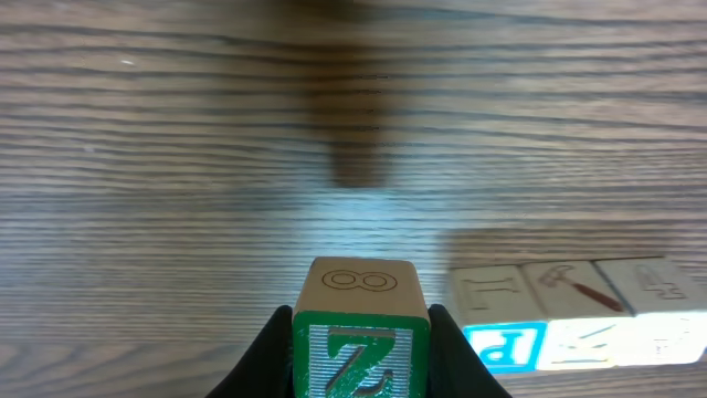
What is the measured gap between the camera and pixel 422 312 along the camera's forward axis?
79 millimetres

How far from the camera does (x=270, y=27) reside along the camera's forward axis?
10.6 centimetres

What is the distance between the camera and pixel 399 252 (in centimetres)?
15.0

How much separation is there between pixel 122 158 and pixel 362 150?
8.7 cm

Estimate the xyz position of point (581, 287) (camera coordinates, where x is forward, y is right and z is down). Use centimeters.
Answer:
(13.8, 8.8, 3.4)

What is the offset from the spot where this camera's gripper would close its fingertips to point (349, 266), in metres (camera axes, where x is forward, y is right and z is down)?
(0.000, 0.000, -0.016)

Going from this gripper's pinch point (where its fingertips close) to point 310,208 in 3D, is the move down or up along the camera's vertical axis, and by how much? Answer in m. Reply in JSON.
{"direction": "up", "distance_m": 0.030}

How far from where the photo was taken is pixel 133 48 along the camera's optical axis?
0.110 m

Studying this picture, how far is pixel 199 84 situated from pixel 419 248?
0.101m

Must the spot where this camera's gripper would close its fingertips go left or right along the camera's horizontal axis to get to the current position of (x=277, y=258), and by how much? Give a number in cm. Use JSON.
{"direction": "left", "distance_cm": 3.2}

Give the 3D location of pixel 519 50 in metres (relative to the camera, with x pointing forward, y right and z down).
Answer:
(0.109, 0.050, -0.046)

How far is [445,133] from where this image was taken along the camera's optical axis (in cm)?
12.3

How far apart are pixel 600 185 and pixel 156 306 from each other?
19.8 cm

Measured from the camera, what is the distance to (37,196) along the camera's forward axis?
13.8 cm

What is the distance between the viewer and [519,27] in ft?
0.345

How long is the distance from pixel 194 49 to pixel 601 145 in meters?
0.139

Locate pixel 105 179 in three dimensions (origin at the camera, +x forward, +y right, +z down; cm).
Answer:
(13.4, -9.4, -0.8)

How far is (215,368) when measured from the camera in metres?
0.195

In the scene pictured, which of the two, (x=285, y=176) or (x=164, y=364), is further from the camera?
(x=164, y=364)

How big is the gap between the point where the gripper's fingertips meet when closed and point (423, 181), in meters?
0.061

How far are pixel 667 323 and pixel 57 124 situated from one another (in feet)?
0.742

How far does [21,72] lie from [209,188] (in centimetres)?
6.7

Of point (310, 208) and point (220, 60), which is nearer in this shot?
point (220, 60)

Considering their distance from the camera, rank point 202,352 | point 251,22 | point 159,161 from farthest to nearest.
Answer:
point 202,352 > point 159,161 > point 251,22

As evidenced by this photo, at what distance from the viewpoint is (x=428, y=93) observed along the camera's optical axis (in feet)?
0.380

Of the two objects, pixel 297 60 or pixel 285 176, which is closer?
pixel 297 60

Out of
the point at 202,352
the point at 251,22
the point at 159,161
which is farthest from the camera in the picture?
the point at 202,352
